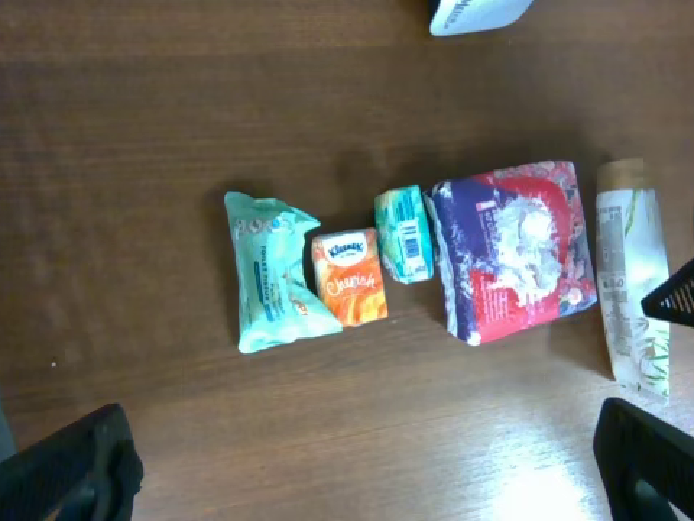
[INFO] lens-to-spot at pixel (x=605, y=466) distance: 91 millimeters
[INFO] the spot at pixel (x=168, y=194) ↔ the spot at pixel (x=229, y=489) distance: 249 millimeters
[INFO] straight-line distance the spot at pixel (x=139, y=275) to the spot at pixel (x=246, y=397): 132 millimeters
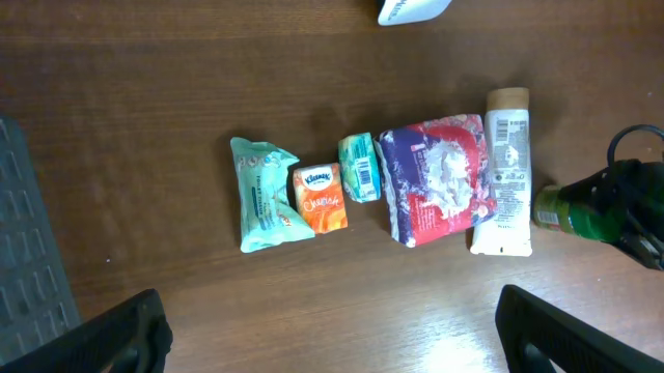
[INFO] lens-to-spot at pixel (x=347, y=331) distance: 422 millimeters
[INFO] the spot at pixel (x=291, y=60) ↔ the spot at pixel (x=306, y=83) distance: 32 millimeters
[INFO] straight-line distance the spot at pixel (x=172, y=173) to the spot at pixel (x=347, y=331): 282 millimeters
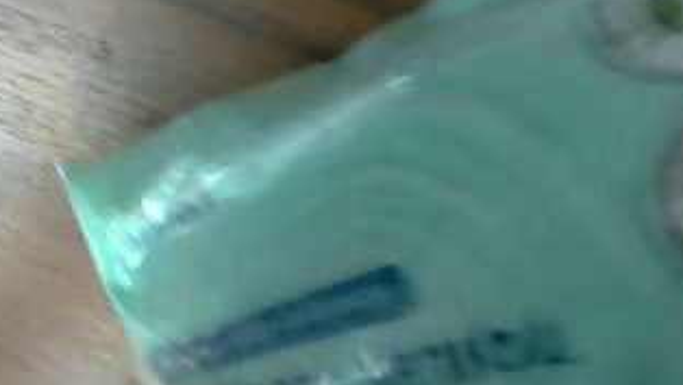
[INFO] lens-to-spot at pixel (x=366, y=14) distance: 99 millimeters
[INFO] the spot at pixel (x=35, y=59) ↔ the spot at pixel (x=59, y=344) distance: 77 millimeters
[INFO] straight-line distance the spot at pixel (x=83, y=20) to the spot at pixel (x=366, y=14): 51 millimeters
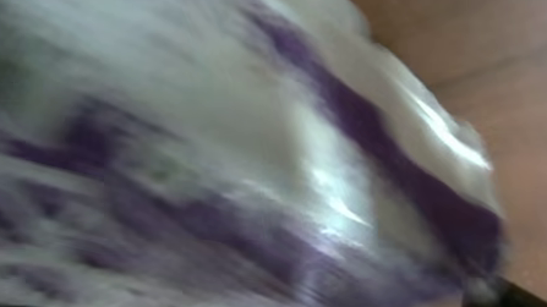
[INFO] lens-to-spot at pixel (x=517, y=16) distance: 89 millimeters
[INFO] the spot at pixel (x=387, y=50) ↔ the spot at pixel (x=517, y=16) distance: 28 millimeters
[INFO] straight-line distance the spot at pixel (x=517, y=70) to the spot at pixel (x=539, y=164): 35 millimeters
